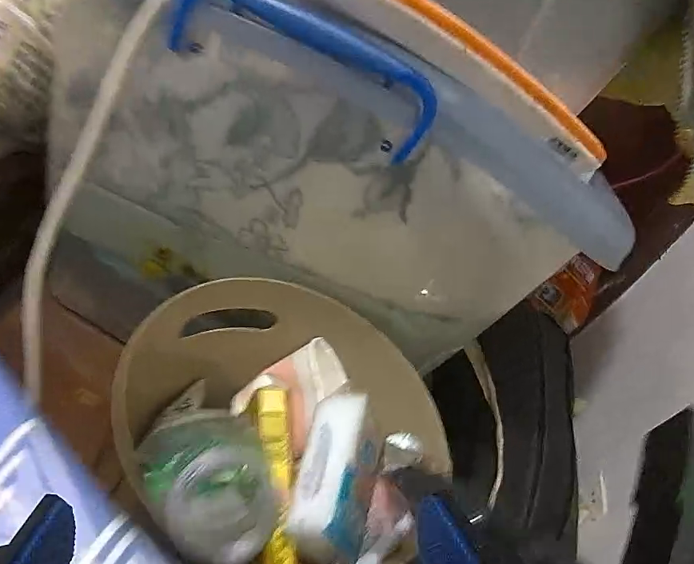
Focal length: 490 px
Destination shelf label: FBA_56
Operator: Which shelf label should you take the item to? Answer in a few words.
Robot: FBA_56
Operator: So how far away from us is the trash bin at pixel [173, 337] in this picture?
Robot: That's 29.7 cm.
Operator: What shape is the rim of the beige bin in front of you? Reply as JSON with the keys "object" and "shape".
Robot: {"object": "beige bin rim", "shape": "round"}
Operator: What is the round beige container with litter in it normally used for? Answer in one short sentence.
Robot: It is normally used for holding rubbish until it is thrown out.
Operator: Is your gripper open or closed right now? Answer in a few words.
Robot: It is open.
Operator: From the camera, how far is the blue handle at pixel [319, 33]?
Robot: Estimated at 22.2 cm.
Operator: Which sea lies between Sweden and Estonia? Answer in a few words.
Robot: The Baltic Sea
